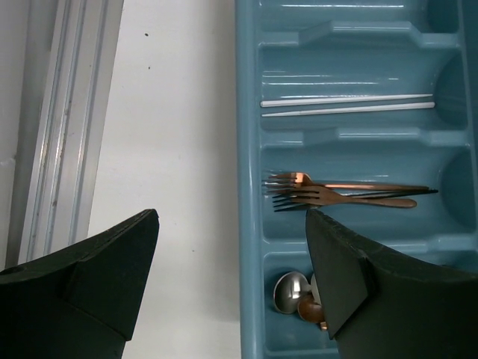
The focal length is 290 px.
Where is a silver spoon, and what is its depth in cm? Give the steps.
Location: (293, 286)
Opposite edges: (277, 310), (302, 273)
Apparent span = sqrt((302 - 277)**2 + (310 - 273)**2) = 45 px
Real span ~ 5.1 cm
Distance from the camera = focal length * real span / apparent span = 290 * 5.1 / 45 = 32.9 cm
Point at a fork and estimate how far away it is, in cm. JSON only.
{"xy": [324, 196], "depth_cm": 35.5}
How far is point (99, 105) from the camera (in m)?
0.394
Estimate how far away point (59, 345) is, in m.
0.073
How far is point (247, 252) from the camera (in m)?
0.279
